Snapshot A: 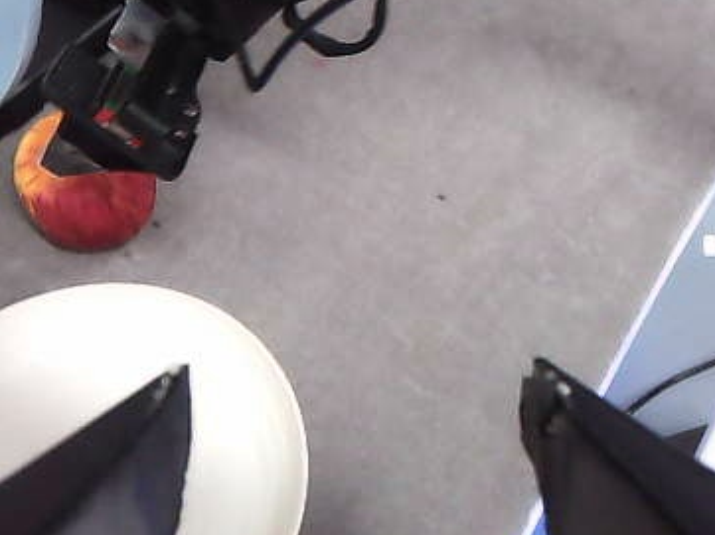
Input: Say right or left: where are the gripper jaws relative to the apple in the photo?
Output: Right.
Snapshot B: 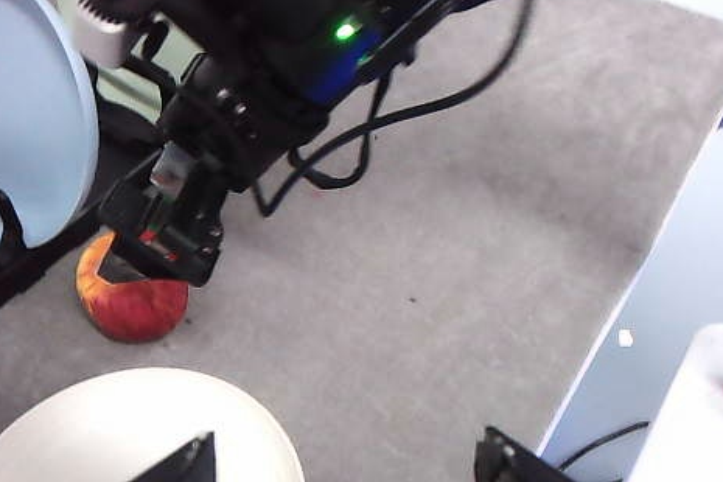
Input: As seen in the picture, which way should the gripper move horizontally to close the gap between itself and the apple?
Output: Left.
